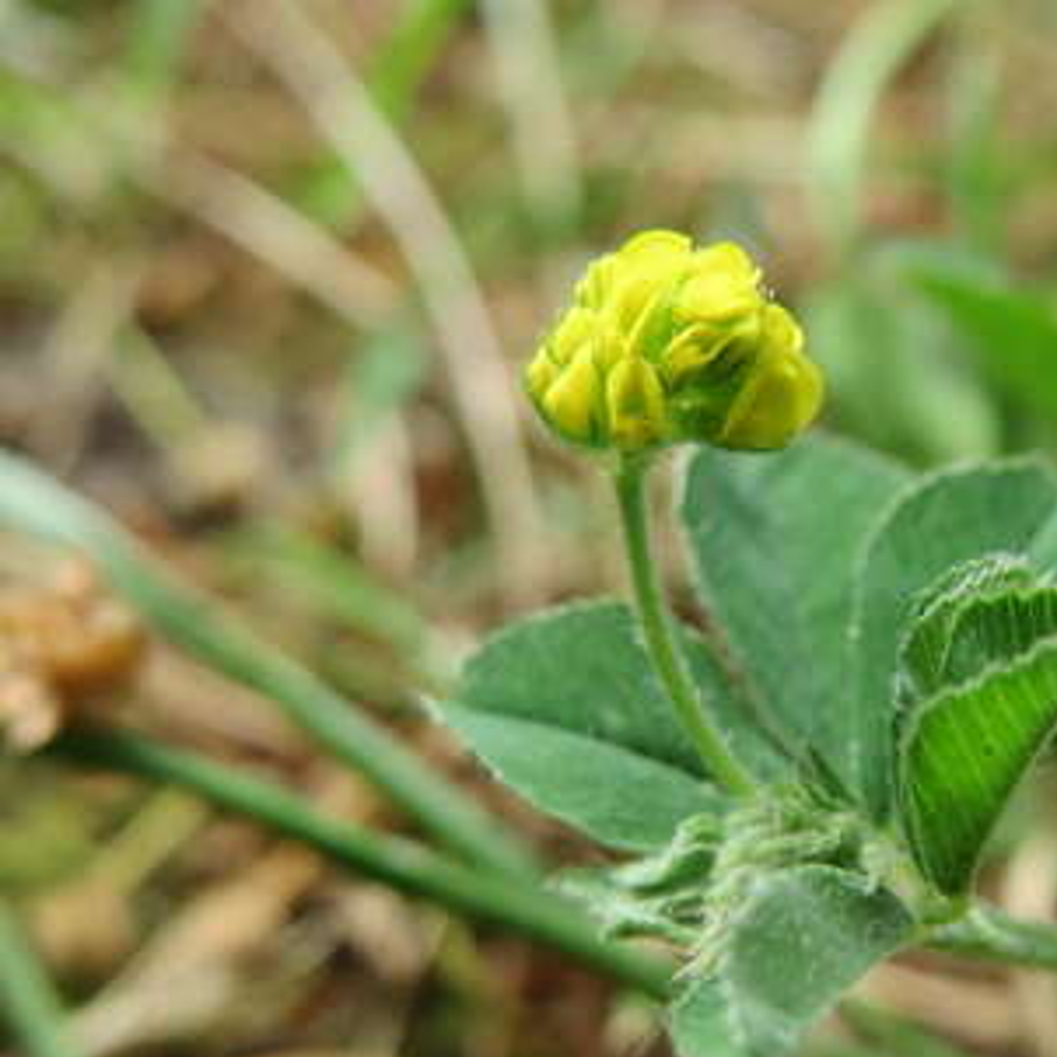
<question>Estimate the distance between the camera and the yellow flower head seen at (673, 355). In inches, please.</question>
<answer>2.7</answer>
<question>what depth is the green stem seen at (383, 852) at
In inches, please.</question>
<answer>3.5</answer>
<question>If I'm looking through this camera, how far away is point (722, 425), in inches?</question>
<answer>2.8</answer>
